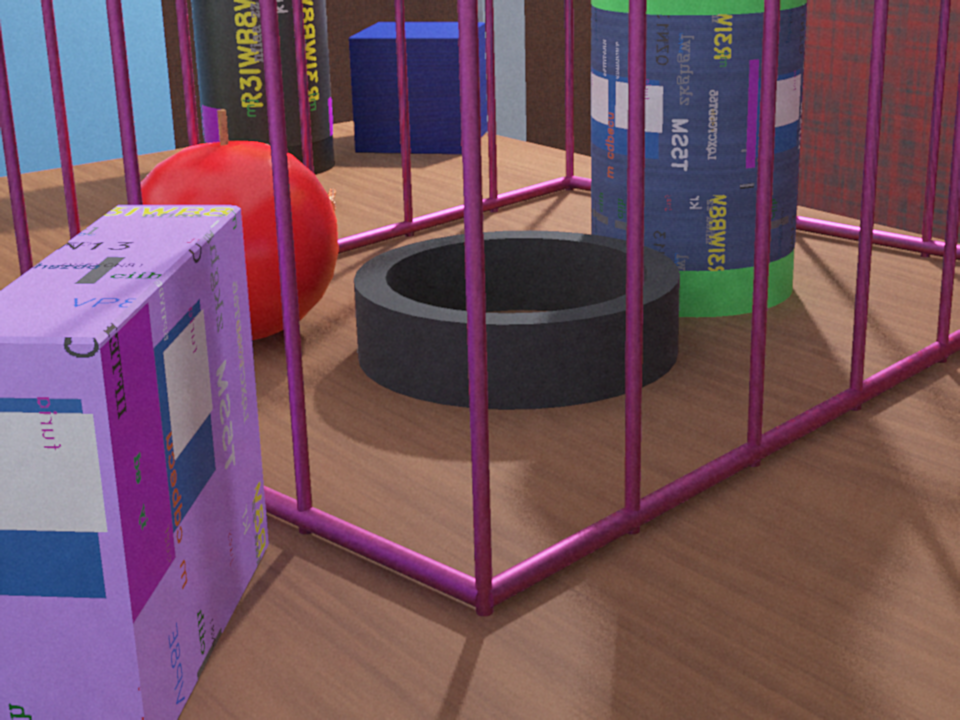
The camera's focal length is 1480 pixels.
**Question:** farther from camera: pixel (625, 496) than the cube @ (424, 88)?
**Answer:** No.

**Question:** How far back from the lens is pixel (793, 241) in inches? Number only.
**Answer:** 18.7

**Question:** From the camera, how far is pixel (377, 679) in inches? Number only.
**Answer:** 10.6

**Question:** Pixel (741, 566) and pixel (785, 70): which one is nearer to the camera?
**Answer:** pixel (741, 566)

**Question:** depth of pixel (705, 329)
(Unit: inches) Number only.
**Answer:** 17.7

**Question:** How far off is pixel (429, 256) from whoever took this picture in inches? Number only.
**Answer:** 17.9

